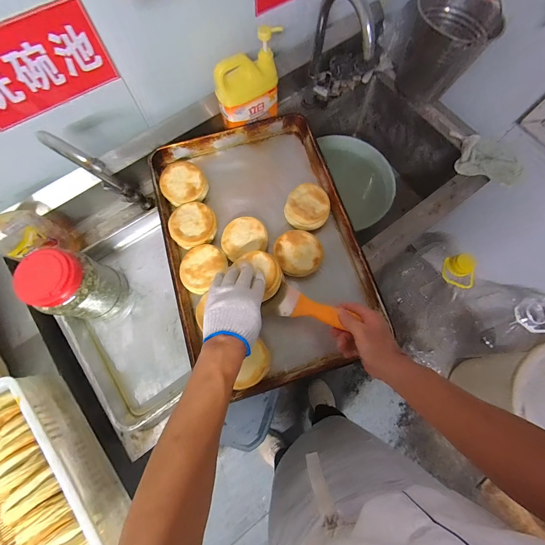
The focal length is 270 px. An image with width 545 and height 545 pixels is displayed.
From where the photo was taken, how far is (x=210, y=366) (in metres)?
0.355

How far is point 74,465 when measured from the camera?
1.558 ft

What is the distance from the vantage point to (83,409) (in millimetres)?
573

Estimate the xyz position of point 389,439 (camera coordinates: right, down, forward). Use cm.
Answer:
(55.6, 79.4, 130.4)

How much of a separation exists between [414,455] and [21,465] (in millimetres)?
1481

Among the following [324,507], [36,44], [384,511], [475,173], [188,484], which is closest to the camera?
[188,484]

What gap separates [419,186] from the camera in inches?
38.56

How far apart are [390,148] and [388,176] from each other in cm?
16.2

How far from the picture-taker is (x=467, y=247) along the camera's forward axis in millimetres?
1188

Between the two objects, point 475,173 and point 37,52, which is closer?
point 37,52

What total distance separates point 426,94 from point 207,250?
77.8 cm

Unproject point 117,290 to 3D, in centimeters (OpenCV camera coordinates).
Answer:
(-35.5, 4.1, 62.6)

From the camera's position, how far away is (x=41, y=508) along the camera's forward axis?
43.9cm

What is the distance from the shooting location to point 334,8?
0.795 meters

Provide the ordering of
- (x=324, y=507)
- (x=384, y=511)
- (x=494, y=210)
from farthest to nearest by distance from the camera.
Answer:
(x=494, y=210), (x=324, y=507), (x=384, y=511)

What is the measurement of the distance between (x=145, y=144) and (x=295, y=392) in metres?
1.174

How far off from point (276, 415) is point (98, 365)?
93.0 centimetres

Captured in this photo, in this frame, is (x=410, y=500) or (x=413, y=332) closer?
(x=410, y=500)

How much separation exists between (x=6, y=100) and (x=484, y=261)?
159.7cm

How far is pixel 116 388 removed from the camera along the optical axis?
610 millimetres

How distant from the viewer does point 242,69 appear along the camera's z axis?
24.08 inches

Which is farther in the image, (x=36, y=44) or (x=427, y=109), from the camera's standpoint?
(x=427, y=109)

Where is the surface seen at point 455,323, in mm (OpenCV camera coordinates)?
(913, 255, 1369)
